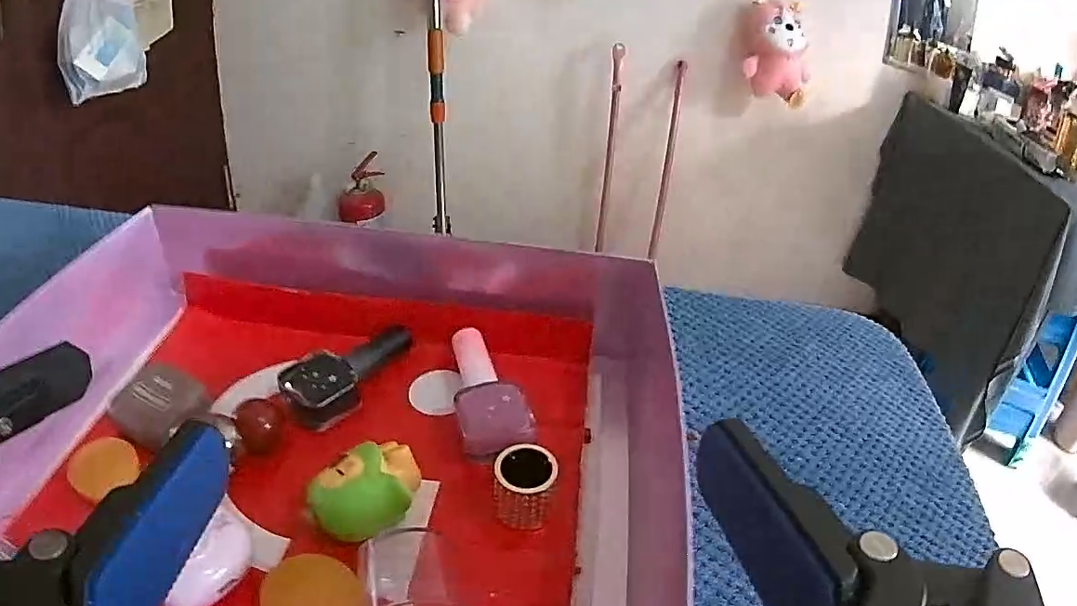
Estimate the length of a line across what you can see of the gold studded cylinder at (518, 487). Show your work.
Real span ≈ 2.5 cm
Endpoints: (493, 487), (557, 487)
Span in the image = 557 - 493 = 64 px
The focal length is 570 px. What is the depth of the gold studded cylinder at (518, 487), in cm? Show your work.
Depth = focal length * real span / span in the image = 570 * 2.5 / 64 = 22.3 cm
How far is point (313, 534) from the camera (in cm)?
21.9
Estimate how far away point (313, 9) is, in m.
1.308
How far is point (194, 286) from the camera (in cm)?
33.9
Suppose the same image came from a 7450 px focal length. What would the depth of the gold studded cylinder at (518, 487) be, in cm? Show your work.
Depth = focal length * real span / span in the image = 7450 * 2.5 / 64 = 291.0 cm
